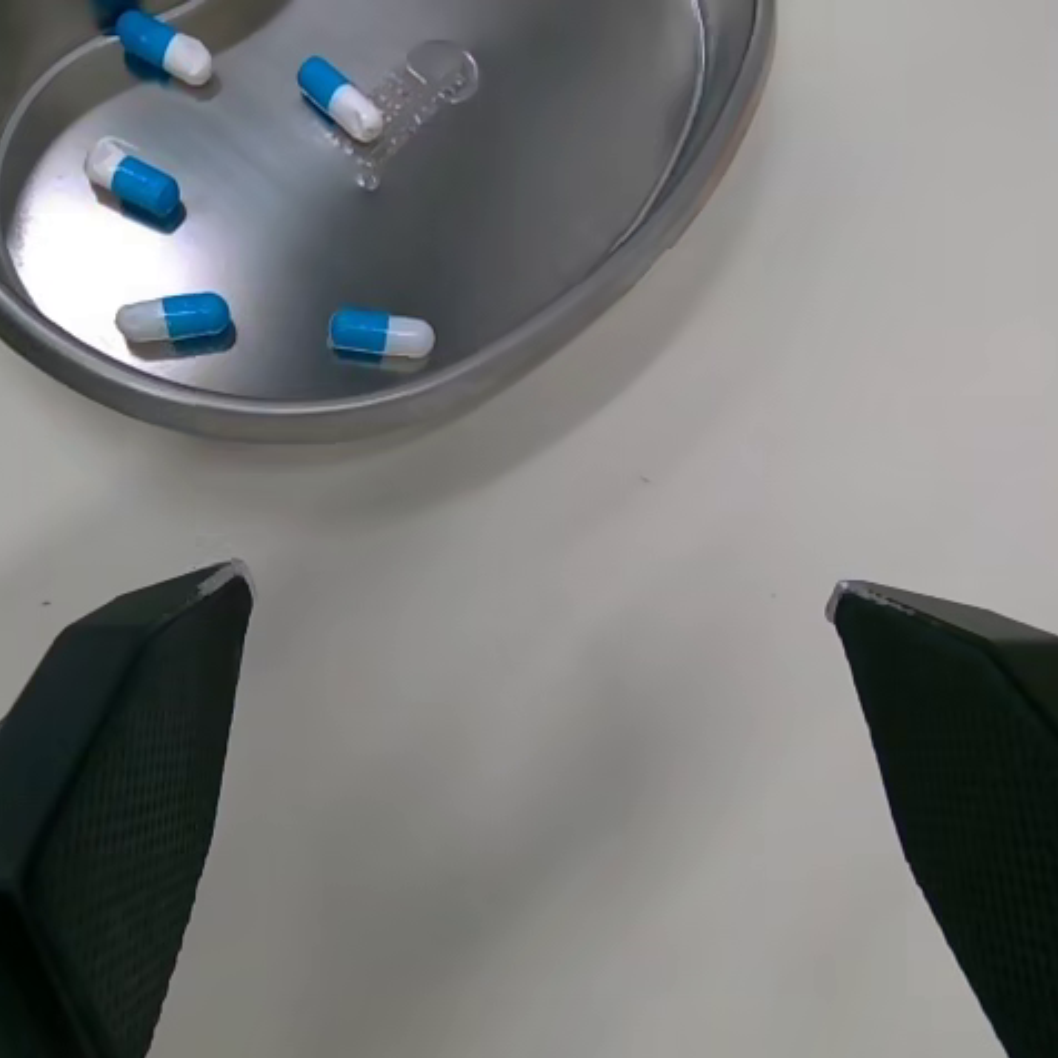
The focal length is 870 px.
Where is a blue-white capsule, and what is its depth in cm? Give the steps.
Location: (325, 83)
Edge pixels: (303, 68), (378, 134)
Size in pixels = √((378 - 303)² + (134 - 68)²) = 100 px
True size ≈ 2.0 cm
Depth = focal length · true size / size in pixels = 870 · 2.0 / 100 = 17.4 cm
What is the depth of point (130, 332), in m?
0.15
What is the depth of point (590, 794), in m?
0.14
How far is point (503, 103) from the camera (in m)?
0.18
